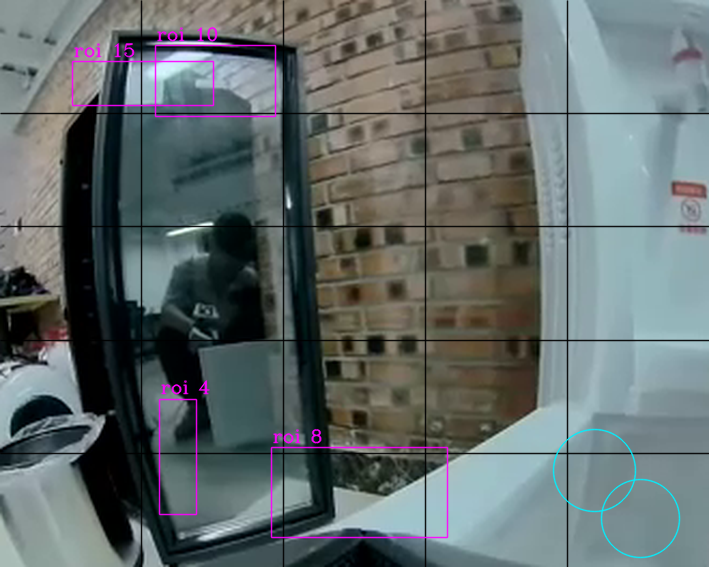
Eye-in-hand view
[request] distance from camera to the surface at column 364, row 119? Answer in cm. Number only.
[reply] 74.9
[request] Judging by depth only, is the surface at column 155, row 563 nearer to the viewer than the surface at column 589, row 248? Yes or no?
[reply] No
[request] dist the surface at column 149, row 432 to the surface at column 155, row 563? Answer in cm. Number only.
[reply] 31.3
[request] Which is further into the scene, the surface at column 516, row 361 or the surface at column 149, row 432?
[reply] surface at column 516, row 361
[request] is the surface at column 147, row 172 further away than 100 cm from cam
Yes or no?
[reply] No
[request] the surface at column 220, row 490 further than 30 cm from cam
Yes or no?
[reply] Yes
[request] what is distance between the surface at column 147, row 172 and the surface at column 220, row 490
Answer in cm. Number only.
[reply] 61.1
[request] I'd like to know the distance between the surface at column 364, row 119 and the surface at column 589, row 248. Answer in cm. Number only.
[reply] 65.2
